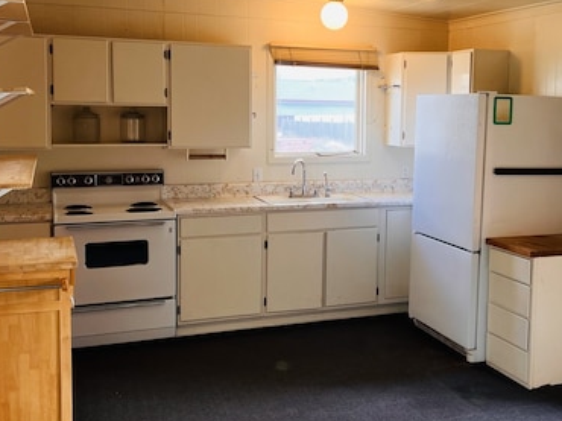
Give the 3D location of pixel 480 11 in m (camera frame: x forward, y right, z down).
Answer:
(5.09, 1.60, -1.60)

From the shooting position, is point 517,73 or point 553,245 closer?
point 553,245

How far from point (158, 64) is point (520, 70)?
2690mm

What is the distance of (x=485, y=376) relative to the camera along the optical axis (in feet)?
13.4

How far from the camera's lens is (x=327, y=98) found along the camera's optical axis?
5.53 meters

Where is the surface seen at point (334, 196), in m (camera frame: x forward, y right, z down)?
(5.31, 0.44, -0.11)

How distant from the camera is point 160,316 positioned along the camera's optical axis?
15.3 feet

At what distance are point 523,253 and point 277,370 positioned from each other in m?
1.68

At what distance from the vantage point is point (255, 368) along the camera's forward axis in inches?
167

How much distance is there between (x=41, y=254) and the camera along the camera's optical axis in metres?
3.23

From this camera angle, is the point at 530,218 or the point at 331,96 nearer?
the point at 530,218

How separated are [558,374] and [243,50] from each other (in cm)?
305

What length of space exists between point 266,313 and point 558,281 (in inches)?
82.6

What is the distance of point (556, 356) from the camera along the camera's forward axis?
152 inches

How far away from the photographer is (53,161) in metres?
4.76

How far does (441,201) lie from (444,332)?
90cm

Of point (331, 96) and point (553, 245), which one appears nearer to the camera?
point (553, 245)

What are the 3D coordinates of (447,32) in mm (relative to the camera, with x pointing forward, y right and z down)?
(5749, 1497, -1601)

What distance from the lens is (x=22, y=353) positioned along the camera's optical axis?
3096 mm

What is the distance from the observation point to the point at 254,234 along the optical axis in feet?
15.7

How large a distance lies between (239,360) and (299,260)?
901 millimetres
